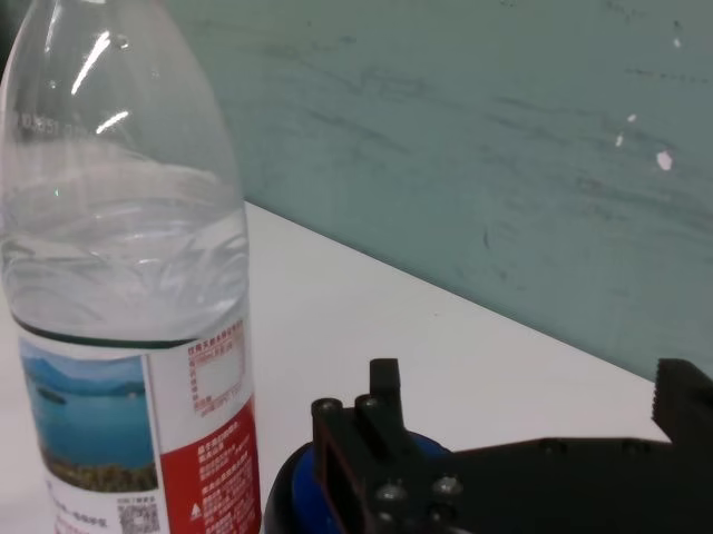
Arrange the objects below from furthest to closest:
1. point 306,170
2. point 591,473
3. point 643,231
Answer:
point 306,170 → point 643,231 → point 591,473

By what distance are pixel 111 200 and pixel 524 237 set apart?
12.39 inches

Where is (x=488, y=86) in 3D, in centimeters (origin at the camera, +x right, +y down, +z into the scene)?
(7.5, -11.8, 41.8)

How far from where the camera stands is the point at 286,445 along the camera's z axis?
31.2 centimetres

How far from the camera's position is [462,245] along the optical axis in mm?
472

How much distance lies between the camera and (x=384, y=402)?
0.473ft

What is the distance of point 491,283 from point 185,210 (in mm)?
324

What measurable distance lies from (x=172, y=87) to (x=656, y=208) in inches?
11.12

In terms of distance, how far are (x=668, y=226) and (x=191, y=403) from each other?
0.281 meters

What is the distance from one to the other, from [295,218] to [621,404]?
1.150ft

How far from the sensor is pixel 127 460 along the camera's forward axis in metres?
0.177

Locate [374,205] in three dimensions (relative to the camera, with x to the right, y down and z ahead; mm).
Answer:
(7, -56, 529)

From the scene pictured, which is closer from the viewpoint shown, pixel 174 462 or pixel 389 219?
pixel 174 462

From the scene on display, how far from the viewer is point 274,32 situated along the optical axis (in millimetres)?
565

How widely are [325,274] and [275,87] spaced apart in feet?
0.626

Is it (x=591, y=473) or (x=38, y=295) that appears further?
(x=38, y=295)

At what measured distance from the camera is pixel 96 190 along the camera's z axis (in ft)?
0.523

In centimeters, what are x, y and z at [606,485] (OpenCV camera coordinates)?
(3.8, 3.3, 10.8)

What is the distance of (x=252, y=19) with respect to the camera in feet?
1.919

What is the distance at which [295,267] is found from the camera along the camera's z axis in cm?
51.0

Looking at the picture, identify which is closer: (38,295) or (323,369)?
(38,295)

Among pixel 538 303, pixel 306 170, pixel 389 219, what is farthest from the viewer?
pixel 306 170

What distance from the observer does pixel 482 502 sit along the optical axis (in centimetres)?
10.4
